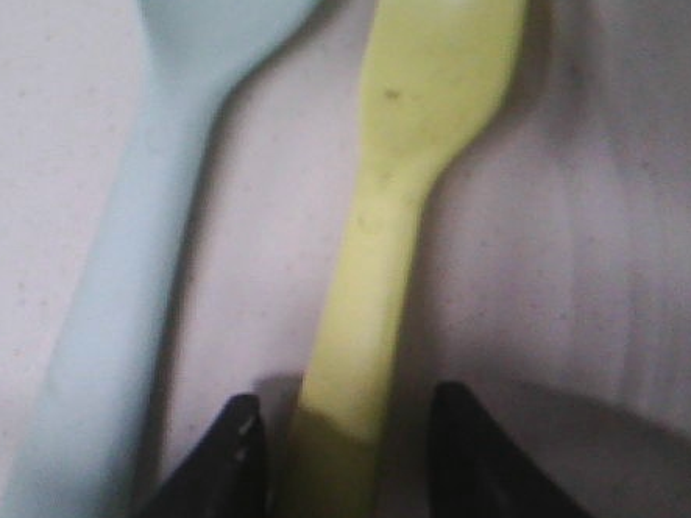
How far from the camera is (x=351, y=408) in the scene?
4.33 inches

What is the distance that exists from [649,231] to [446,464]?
0.047m

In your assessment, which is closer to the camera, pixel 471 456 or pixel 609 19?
pixel 471 456

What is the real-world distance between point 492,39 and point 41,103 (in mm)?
73

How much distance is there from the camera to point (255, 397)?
0.113 m

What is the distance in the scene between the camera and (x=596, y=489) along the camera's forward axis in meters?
0.117

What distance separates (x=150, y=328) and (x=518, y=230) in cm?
6.0

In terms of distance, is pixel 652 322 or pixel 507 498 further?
pixel 652 322

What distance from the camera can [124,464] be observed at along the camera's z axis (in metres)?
0.120

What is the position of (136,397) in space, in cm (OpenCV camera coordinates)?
(-3.2, 2.1, 11.9)

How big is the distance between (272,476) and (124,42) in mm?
72

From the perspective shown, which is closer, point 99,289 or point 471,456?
point 471,456

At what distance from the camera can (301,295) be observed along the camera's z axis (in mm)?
124

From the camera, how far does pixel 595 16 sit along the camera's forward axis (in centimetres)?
11.5

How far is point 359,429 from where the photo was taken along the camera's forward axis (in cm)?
11.0

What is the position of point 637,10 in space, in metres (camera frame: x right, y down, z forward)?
(0.042, -0.036, 0.110)

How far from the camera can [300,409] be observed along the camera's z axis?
0.368 feet

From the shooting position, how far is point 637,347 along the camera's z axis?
116mm

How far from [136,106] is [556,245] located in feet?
0.233

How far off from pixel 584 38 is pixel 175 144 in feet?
0.213

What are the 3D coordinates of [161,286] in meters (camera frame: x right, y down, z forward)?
(-0.028, 0.004, 0.119)
